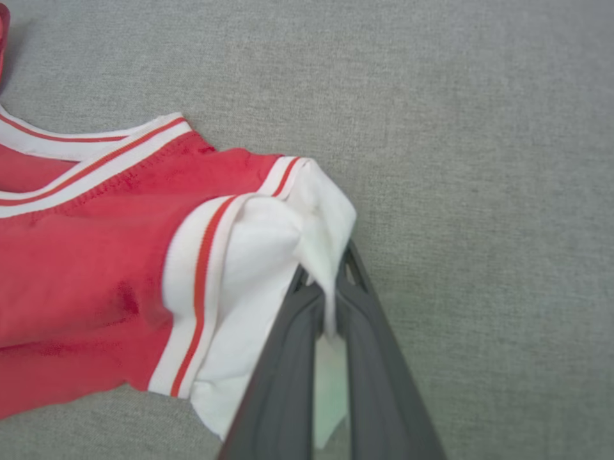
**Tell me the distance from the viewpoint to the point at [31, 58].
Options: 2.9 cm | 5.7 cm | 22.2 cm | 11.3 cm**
22.2 cm

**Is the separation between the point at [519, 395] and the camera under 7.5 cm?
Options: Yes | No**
No

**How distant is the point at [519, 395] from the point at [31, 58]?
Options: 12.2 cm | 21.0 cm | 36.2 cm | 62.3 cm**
36.2 cm

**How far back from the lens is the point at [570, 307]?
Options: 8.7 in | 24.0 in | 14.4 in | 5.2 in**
5.2 in

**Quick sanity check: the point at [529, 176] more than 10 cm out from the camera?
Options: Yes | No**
Yes

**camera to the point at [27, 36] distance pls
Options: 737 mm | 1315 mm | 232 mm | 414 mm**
232 mm

